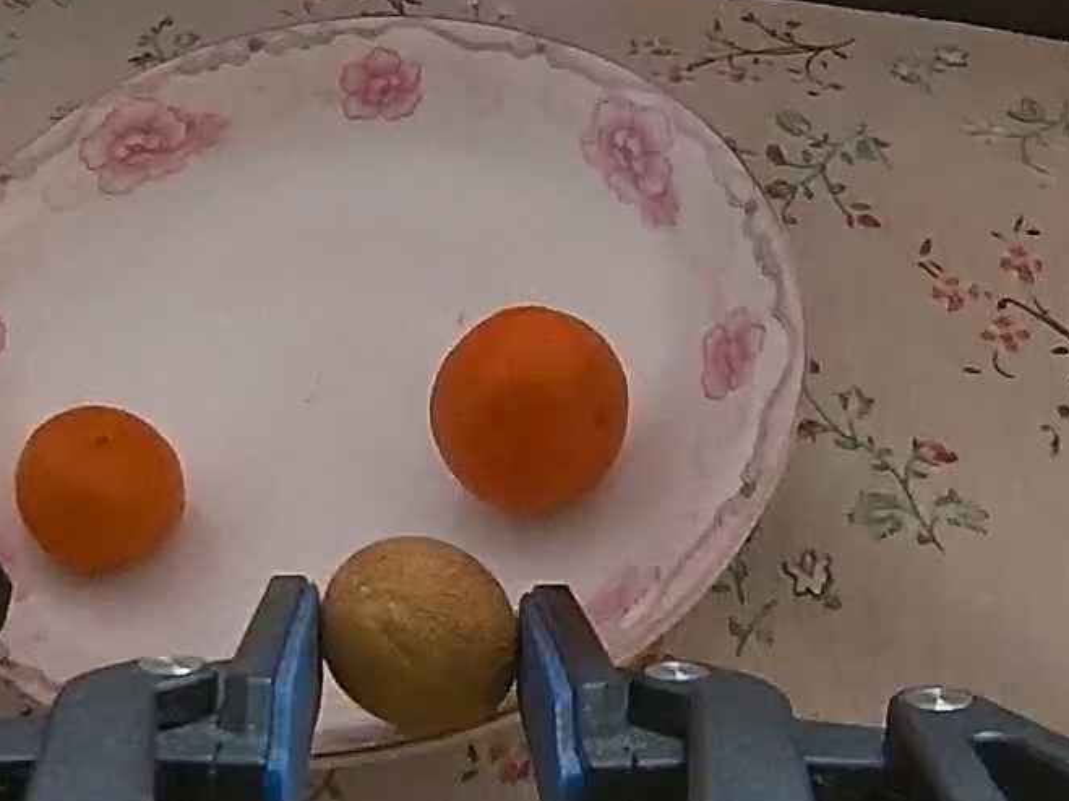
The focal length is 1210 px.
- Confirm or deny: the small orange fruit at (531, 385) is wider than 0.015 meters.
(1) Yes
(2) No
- 1
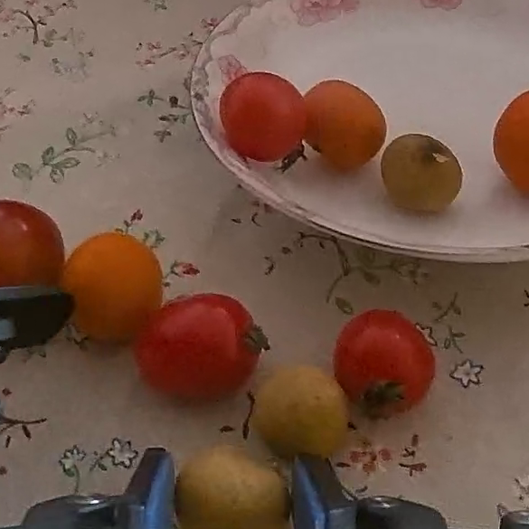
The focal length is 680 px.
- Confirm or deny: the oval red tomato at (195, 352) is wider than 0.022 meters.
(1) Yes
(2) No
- 1
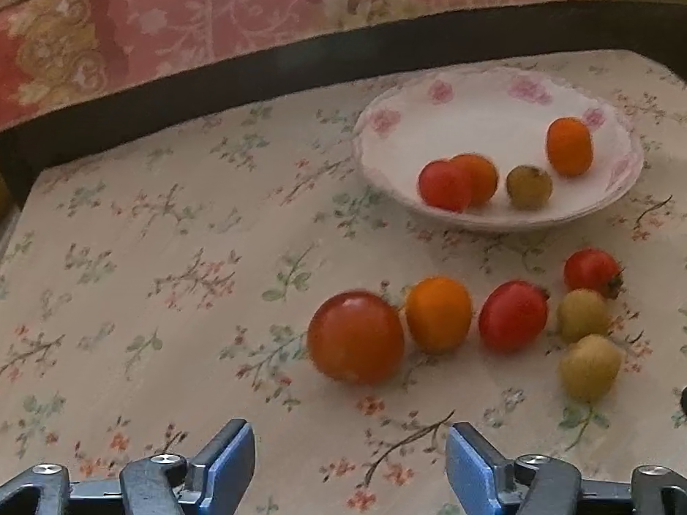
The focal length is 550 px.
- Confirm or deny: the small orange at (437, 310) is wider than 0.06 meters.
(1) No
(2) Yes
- 1
